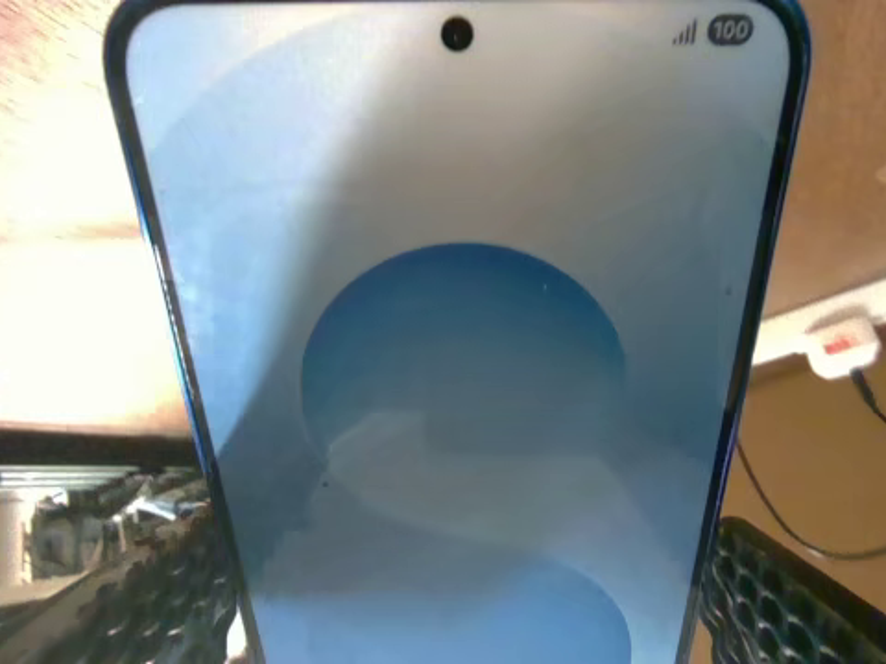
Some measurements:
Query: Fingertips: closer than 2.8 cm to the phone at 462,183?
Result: Nope
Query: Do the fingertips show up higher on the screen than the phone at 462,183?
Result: Nope
